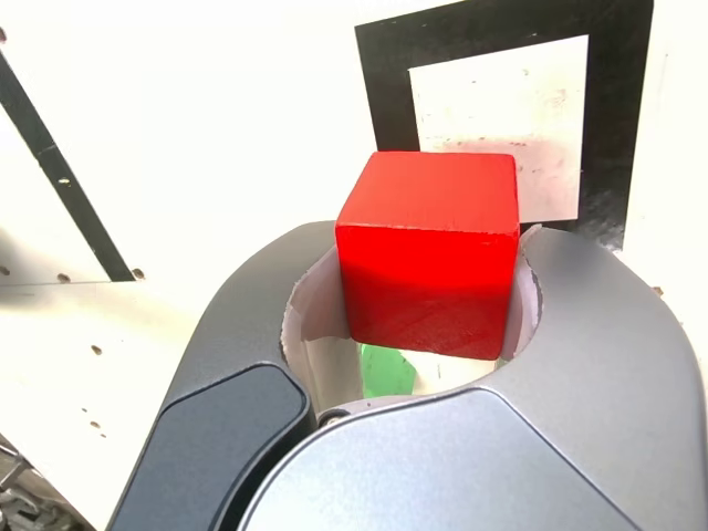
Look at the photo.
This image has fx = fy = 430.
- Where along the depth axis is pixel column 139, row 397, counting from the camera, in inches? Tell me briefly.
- The camera is separated from pixel column 139, row 397 by 13.8 in.
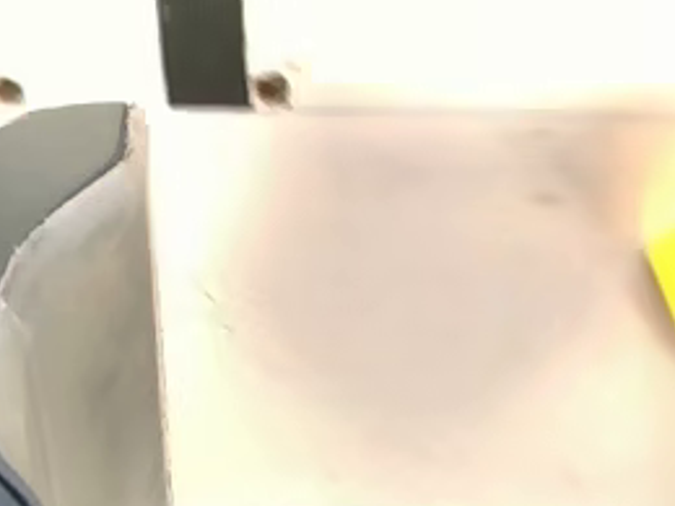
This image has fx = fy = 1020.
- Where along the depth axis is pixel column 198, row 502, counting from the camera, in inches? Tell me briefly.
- The camera is separated from pixel column 198, row 502 by 12.2 in.
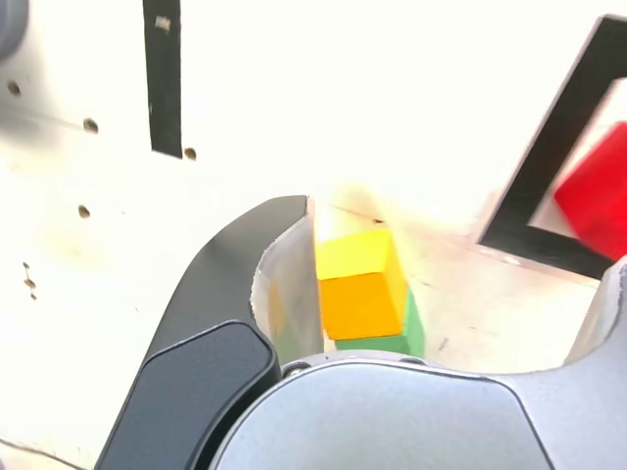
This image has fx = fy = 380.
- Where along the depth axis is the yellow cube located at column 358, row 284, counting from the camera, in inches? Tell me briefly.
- The camera is separated from the yellow cube located at column 358, row 284 by 7.2 in.
